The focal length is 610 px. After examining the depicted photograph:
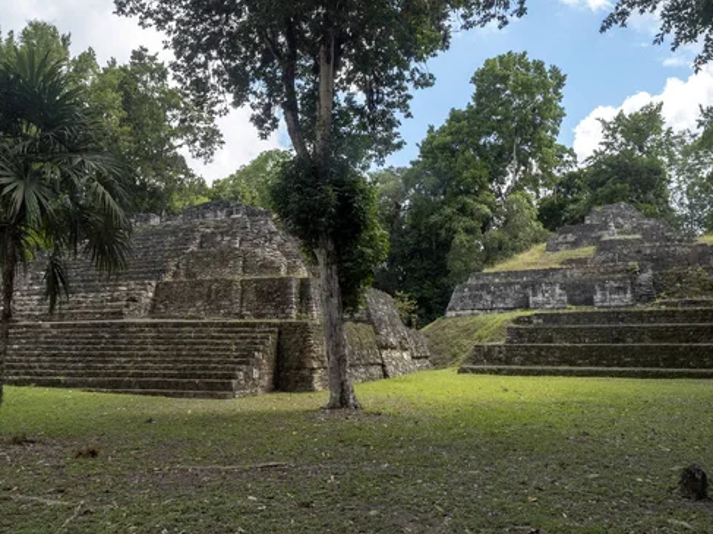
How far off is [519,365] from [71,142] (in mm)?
12155

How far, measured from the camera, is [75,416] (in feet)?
25.1

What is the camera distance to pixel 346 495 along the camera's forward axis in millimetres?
3863

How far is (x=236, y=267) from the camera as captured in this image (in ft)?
55.8

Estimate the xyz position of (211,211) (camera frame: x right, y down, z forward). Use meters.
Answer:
(-5.00, -1.92, 20.80)

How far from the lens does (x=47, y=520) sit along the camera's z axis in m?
3.31

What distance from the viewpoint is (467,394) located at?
34.7ft

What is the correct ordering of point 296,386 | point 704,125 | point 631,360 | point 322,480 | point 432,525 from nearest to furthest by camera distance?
point 432,525
point 322,480
point 296,386
point 631,360
point 704,125

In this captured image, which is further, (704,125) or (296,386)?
(704,125)

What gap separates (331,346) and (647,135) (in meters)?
36.2

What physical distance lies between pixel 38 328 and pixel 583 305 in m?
15.4

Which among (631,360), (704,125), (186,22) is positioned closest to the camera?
(186,22)

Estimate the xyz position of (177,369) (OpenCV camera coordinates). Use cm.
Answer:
(-332, 191, 1123)

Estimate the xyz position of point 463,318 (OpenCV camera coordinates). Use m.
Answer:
(3.67, 1.76, 21.21)

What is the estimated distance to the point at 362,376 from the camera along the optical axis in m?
14.0

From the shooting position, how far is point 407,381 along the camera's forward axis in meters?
14.0

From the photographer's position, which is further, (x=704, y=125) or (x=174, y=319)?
(x=704, y=125)

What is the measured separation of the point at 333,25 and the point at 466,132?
24.7m

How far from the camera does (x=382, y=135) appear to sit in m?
10.8

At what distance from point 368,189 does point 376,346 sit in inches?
296

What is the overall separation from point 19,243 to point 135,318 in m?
9.28

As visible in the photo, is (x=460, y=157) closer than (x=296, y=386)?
No

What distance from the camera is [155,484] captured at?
13.5ft
